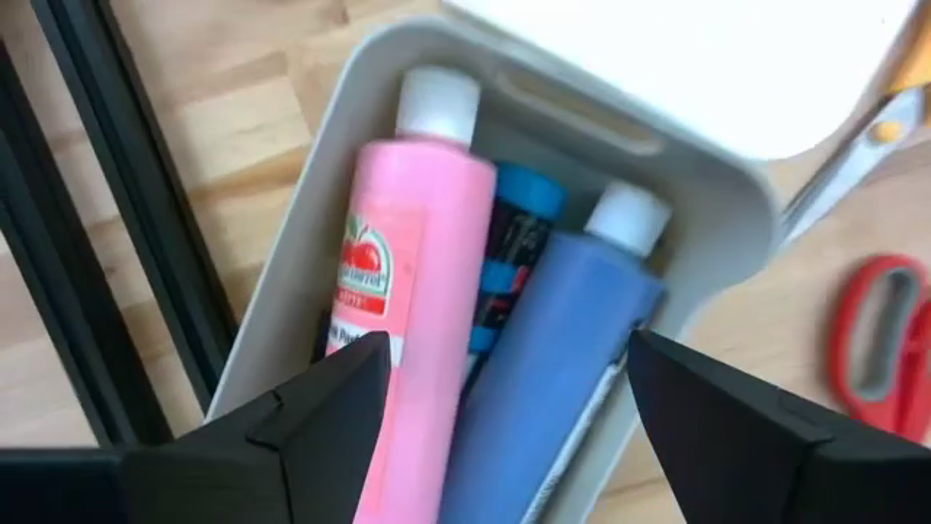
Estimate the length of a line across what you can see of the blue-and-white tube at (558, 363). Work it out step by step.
Actual span ≈ 4.5 cm
Endpoints: (500, 331), (606, 390)
Span in pixels = √((606 − 500)² + (390 − 331)²) = 121 px
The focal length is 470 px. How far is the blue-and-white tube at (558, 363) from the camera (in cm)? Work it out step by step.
Depth = focal length × actual span ÷ span in pixels = 470 × 4.5 ÷ 121 = 17.5 cm
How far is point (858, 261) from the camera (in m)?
0.213
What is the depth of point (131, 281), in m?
0.229
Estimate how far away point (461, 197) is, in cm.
15.3
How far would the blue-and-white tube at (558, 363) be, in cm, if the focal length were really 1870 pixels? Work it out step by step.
Depth = focal length × actual span ÷ span in pixels = 1870 × 4.5 ÷ 121 = 69.5 cm
